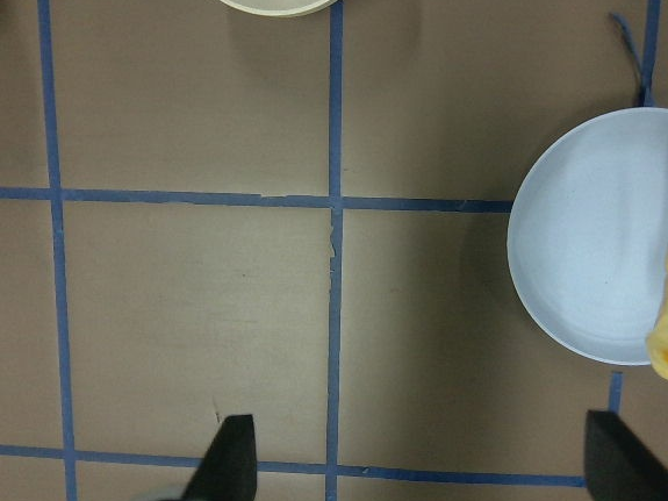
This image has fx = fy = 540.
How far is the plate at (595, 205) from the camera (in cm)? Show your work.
Actual size: about 18.8 cm
Edges: (559, 341), (647, 108)
Apparent size = sqrt((647 - 559)^2 + (341 - 108)^2) = 249 px
Depth = focal length * actual size / apparent size = 540 * 18.8 / 249 = 40.8 cm
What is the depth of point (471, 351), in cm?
45.8
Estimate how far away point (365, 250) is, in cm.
44.9
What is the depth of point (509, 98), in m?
0.43
